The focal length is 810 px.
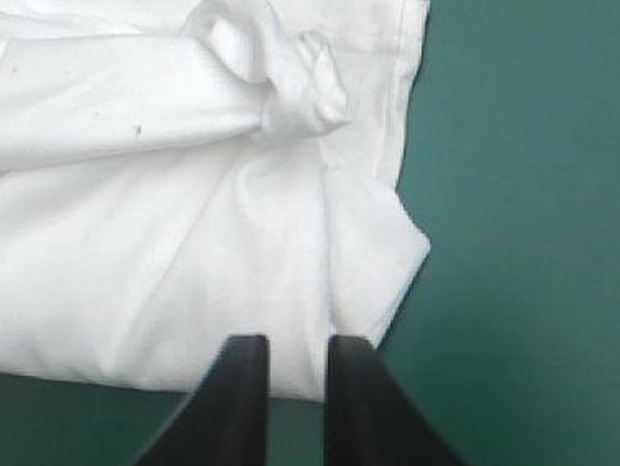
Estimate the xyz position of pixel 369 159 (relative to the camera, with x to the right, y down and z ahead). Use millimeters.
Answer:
(20, -25, 272)

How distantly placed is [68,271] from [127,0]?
10.2 cm

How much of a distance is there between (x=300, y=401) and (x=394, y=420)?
175mm

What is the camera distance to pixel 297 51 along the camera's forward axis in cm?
27.7

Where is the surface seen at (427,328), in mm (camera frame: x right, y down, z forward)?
(37, 30, 262)

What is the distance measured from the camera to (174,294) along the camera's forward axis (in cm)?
26.5

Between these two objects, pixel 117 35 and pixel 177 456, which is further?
pixel 117 35

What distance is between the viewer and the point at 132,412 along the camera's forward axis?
276 mm

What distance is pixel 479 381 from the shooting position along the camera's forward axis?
25.7 cm

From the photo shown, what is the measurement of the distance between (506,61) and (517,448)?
123mm

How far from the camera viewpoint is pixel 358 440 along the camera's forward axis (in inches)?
3.56

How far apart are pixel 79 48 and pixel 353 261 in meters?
0.126

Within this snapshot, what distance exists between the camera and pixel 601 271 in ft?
0.837

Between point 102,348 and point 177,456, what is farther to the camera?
point 102,348

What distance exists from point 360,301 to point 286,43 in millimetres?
90

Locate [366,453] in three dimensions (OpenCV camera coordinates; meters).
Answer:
(0.006, 0.023, 0.088)

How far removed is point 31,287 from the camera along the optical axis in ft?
0.913

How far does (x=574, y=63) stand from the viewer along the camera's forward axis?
0.873ft

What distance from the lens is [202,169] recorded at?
0.911 ft

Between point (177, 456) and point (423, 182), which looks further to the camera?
point (423, 182)

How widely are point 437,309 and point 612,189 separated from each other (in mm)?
66
